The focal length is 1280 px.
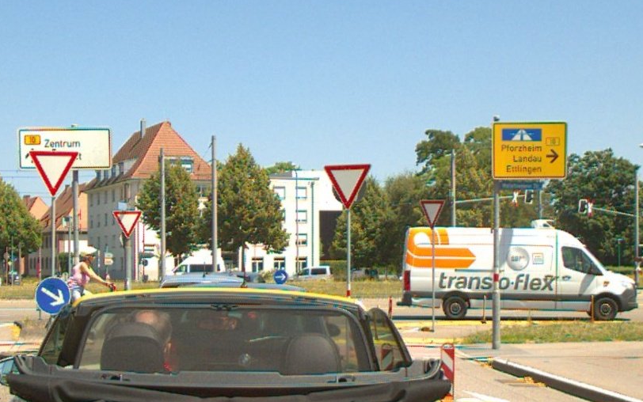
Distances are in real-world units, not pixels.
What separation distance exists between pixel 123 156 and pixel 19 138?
2.10 metres

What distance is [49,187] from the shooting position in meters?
21.1

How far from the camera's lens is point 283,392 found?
3.72 meters

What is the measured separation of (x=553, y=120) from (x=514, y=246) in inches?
489

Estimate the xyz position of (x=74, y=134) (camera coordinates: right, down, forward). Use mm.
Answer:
(-4920, -1280, 25241)

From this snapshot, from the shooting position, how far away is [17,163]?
2451 cm

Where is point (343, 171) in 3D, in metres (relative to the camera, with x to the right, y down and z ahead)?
(0.36, -0.48, 21.72)

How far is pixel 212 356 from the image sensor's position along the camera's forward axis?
4618 millimetres

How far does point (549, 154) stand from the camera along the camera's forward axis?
26261mm

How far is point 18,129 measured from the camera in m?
24.8

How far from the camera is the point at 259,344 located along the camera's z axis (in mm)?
4605

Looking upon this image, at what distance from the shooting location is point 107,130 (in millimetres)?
25383

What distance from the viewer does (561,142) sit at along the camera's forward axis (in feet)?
86.0

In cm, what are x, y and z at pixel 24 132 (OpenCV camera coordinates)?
(-588, -129, 2501)
